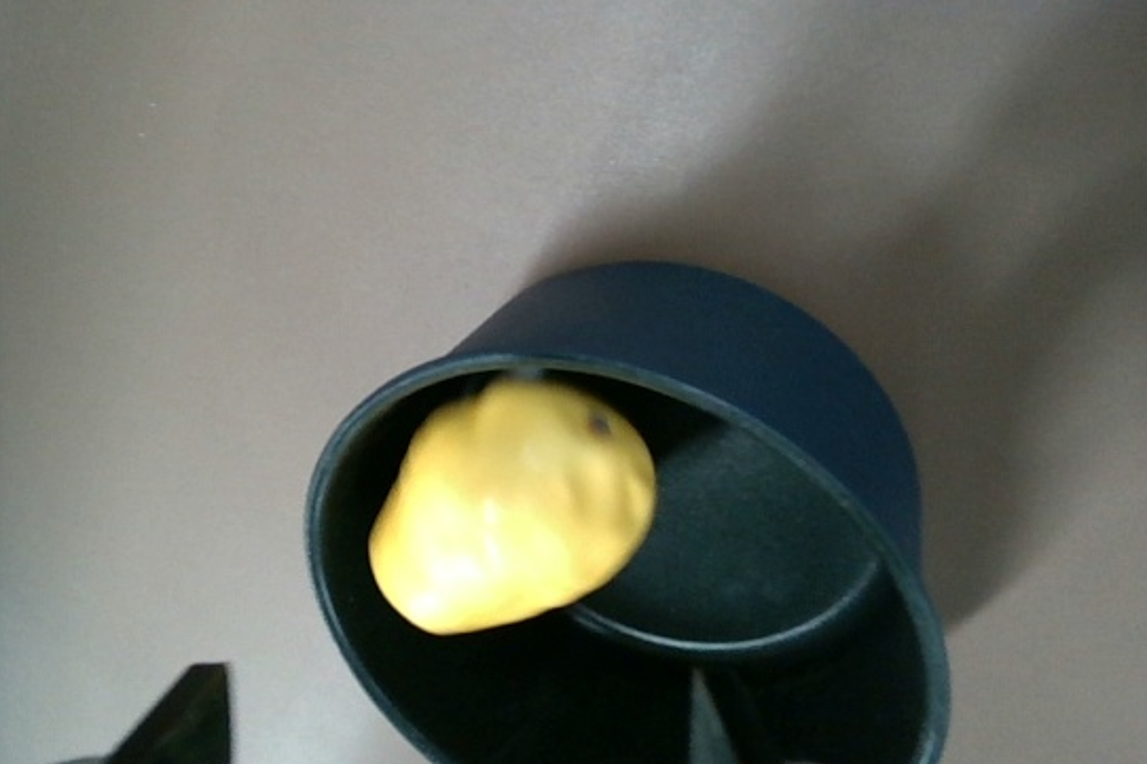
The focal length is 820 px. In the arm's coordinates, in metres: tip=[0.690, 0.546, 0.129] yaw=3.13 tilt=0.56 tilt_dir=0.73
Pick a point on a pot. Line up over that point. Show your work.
Pot: pixel (794, 411)
Where the gripper would land: (583, 513)
Error right in the image ≈ 0.049 m
Error up in the image ≈ 0.043 m
Image right, in the arm's axes = (cos(yaw), sin(yaw)) = (cos(3.13), sin(3.13)) = (-1.000, 0.012)
Image up, in the arm's axes = (-sin(yaw), cos(yaw)) = (-0.012, -1.000)
Move = error right × image right + error up × image up = 0.049 × (-1.000, 0.012) + 0.043 × (-0.012, -1.000) = (-0.050, -0.042) m
New position = tip + move = (0.690, 0.546) + (-0.050, -0.042) = (0.640, 0.504) m
Distance to move = √((-0.050)² + (-0.042)²) = 0.065 m
Lined up before the move (within 0.02 m)? 0.065 ≥ 0.02, so no
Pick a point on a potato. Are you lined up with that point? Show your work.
Potato: pixel (508, 502)
Where the gripper would land: (583, 513)
Error right in the image ≈ -0.017 m
Error up in the image ≈ 0.005 m
Image right, in the arm's axes = (cos(yaw), sin(yaw)) = (cos(3.13), sin(3.13)) = (-1.000, 0.012)
Image up, in the arm's axes = (-sin(yaw), cos(yaw)) = (-0.012, -1.000)
Move = error right × image right + error up × image up = -0.017 × (-1.000, 0.012) + 0.005 × (-0.012, -1.000) = (0.017, -0.005) m
New position = tip + move = (0.690, 0.546) + (0.017, -0.005) = (0.707, 0.541) m
Distance to move = √(0.017² + (-0.005)²) = 0.018 m
Lined up (within 0.02 m)? 0.018 < 0.02, so yes
